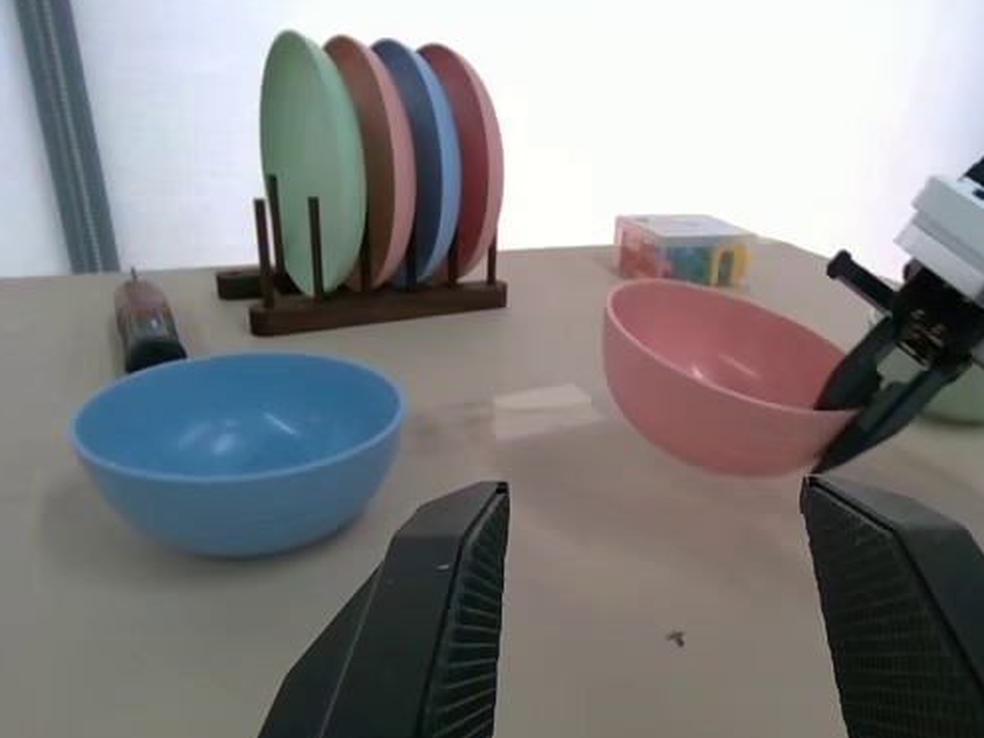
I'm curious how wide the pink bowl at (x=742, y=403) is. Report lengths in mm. 121 mm
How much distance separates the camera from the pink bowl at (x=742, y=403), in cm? 34.8 cm
